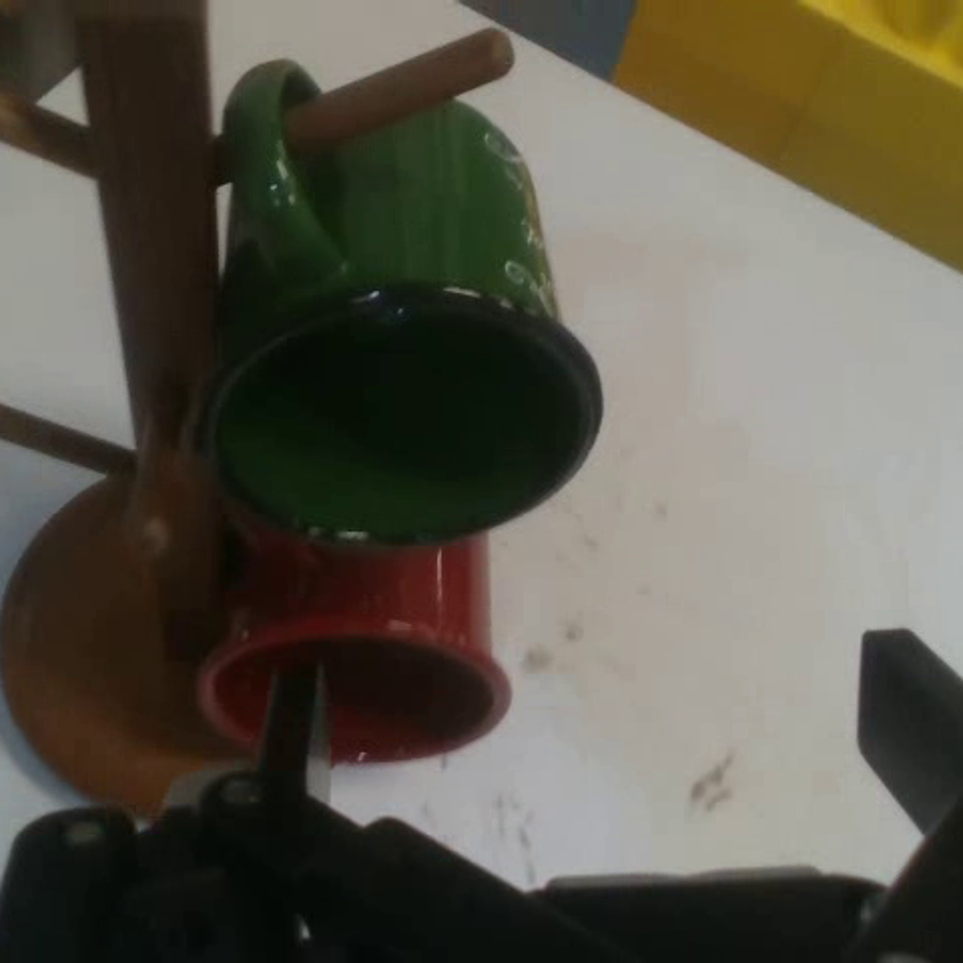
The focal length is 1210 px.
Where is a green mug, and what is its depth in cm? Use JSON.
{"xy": [406, 396], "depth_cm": 32.0}
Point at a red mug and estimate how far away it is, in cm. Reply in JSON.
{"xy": [396, 620], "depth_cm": 34.6}
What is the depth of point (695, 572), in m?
0.52
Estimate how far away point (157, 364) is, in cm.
28.6
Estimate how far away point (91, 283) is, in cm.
55.7
